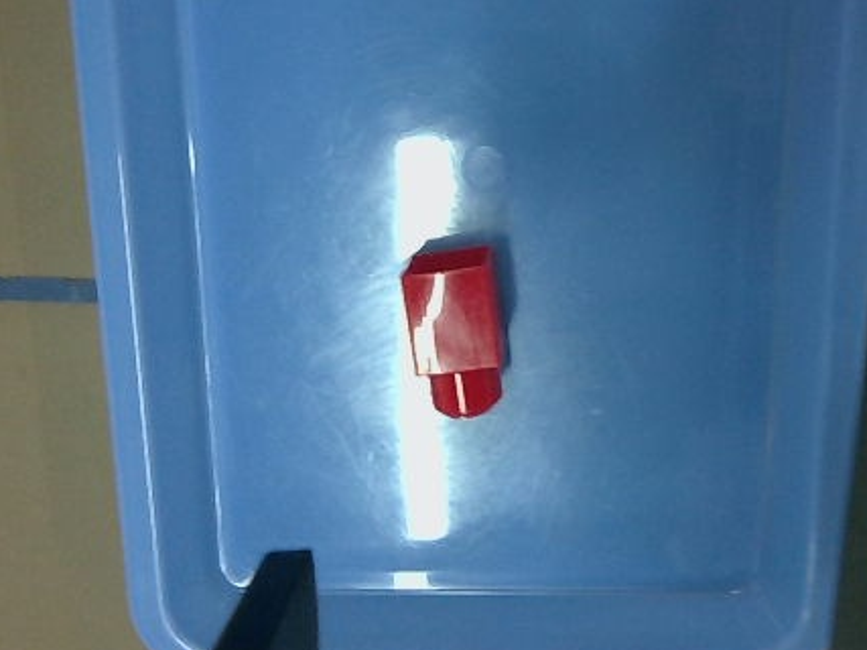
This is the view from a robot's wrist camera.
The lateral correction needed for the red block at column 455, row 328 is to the left.
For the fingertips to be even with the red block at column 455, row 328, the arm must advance 16cm.
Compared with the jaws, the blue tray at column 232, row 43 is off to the left.
